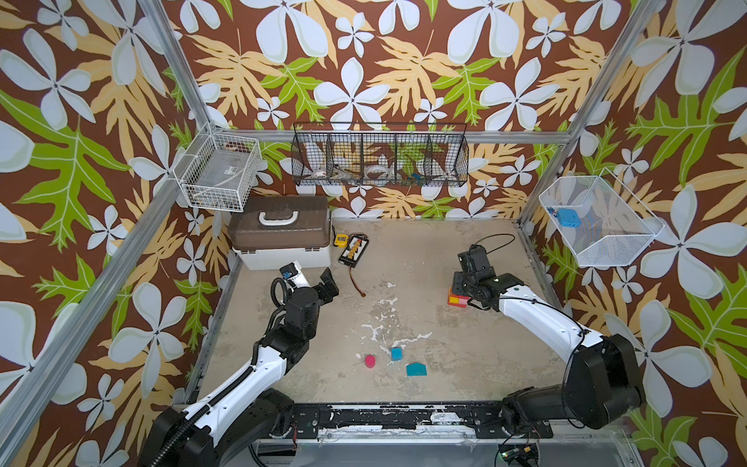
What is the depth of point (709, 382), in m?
0.559
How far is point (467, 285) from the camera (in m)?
0.735
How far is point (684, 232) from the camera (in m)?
0.606
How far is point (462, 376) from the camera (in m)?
0.836
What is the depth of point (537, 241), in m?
1.187
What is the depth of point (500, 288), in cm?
60.4
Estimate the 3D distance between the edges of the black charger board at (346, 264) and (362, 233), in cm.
15.0
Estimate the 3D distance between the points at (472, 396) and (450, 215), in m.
0.726
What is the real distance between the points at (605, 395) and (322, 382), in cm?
65.6
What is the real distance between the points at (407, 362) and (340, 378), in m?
0.205
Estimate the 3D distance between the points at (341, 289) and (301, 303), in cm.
42.0
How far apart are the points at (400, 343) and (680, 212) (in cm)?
74.0
